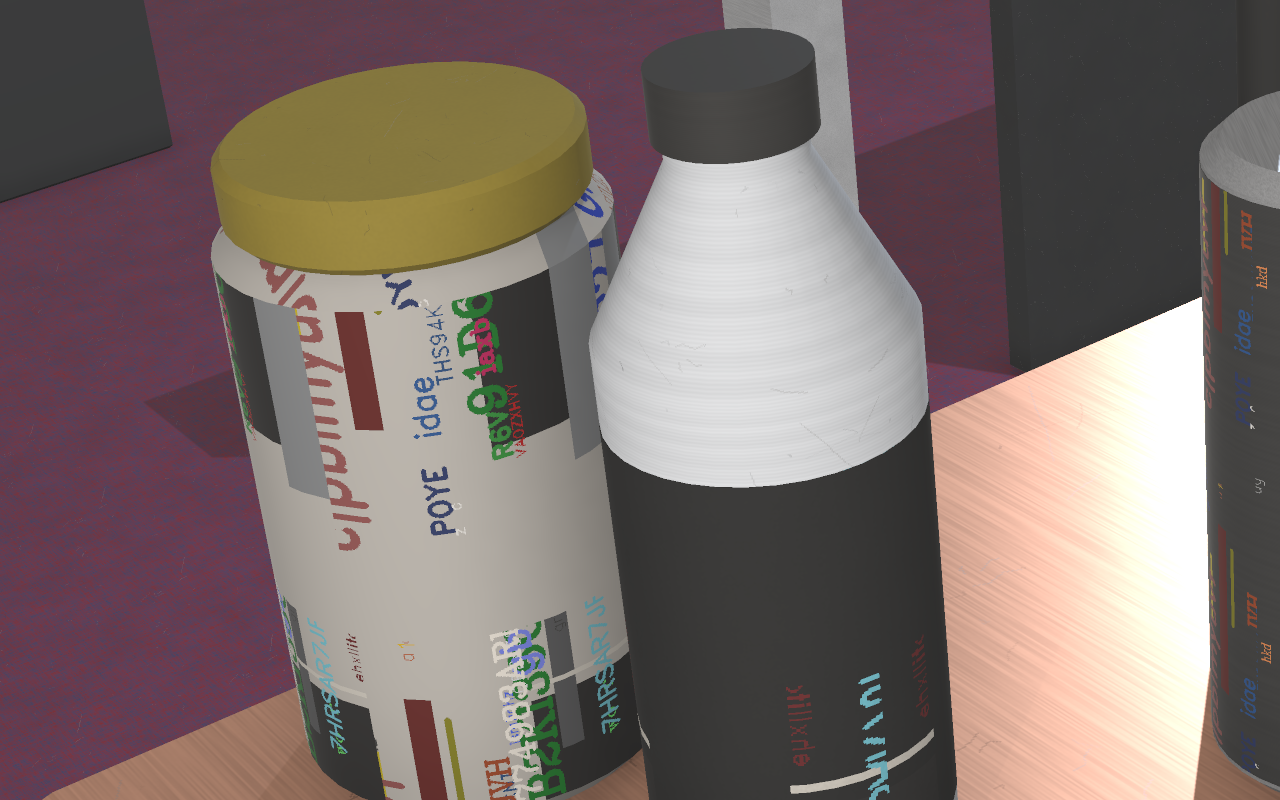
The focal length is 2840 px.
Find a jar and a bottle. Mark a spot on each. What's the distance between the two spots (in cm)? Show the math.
Jar: pixel (432, 425), depth ≈ 53.6 cm
Bottle: pixel (769, 454), depth ≈ 48.9 cm
Gap in the image plane ≈ 6.2 cm
Depth gap = 53.6 - 48.9 = 4.7 cm
Distance = √(gap in the image plane² + depth gap²) = √(6.2² + 4.7²) = 7.8 cm
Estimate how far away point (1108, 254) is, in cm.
275.1
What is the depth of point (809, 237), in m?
0.49
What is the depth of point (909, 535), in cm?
51.0
